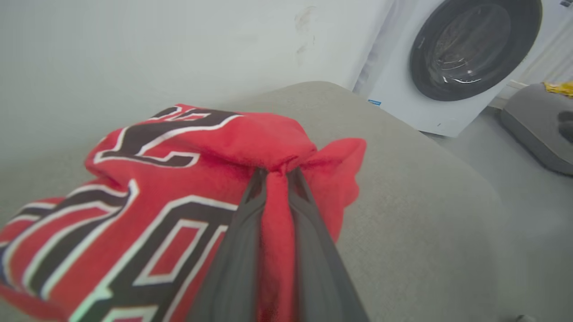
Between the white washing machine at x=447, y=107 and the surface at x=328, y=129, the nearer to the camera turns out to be the surface at x=328, y=129.
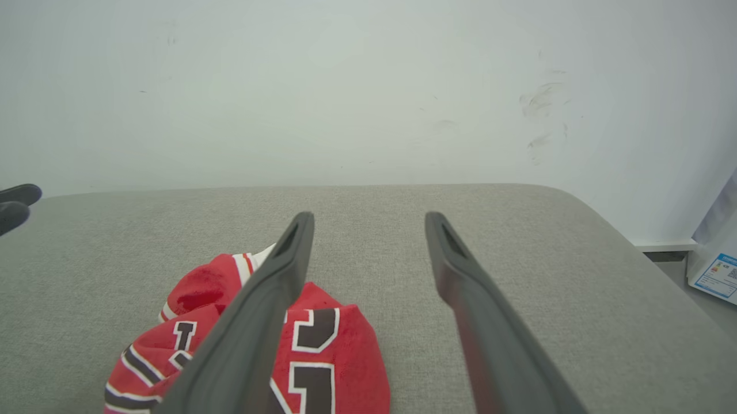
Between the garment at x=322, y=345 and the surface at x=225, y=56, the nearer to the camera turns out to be the garment at x=322, y=345.
